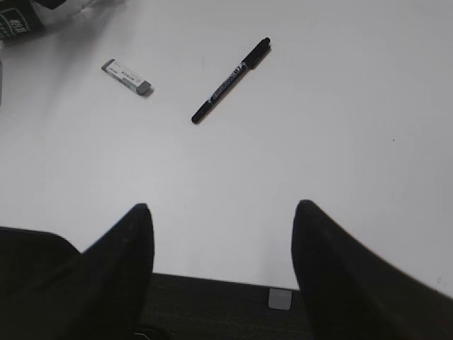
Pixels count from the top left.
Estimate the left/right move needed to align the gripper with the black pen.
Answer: right: 34 millimetres
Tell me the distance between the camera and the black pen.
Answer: 390 millimetres
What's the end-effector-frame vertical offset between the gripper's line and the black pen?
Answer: up: 7 millimetres
